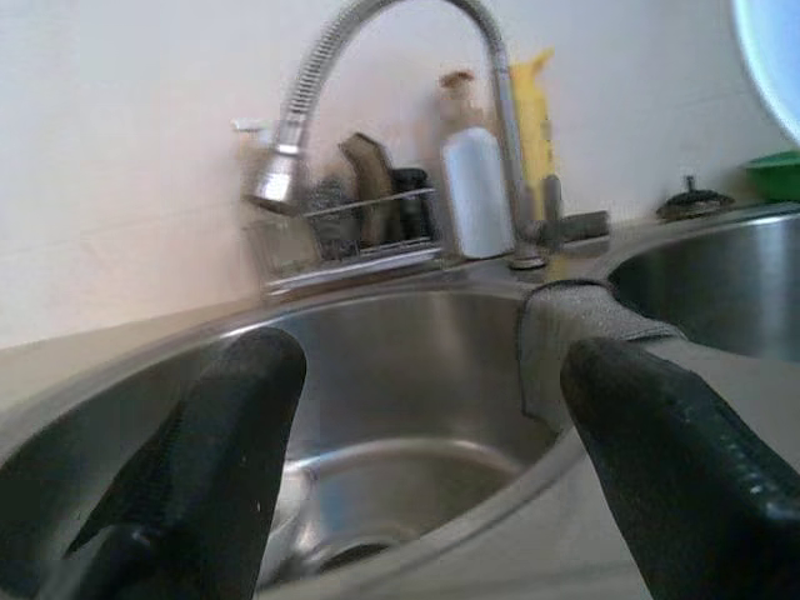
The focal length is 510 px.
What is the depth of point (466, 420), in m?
0.508
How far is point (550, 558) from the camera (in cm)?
13.8
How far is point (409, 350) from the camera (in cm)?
51.6
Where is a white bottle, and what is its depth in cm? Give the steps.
Position in the image: (470, 153)
Edges: (457, 71), (488, 256)
Size in pixels = sqrt((488 - 457)^2 + (256 - 71)^2) = 188 px
Real size ≈ 19.2 cm
Distance = focal length * real size / size in pixels = 510 * 19.2 / 188 = 52.1 cm
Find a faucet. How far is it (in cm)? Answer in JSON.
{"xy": [279, 184], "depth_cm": 33.1}
